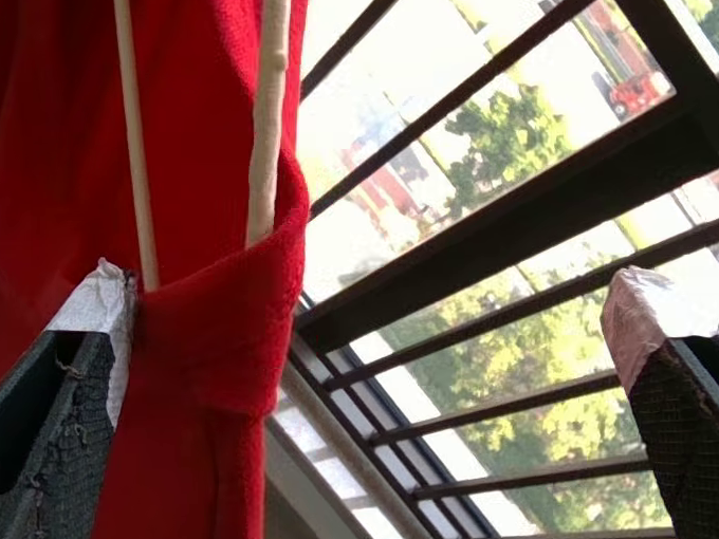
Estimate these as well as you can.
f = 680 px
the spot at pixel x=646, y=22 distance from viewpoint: 60 centimetres
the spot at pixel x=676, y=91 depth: 61 centimetres
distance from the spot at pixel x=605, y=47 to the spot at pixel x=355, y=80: 30 centimetres
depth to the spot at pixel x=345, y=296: 105 centimetres
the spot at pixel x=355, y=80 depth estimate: 85 centimetres
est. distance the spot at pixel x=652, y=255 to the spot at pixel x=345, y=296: 48 centimetres
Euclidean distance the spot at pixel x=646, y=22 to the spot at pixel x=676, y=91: 6 centimetres
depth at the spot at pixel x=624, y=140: 67 centimetres
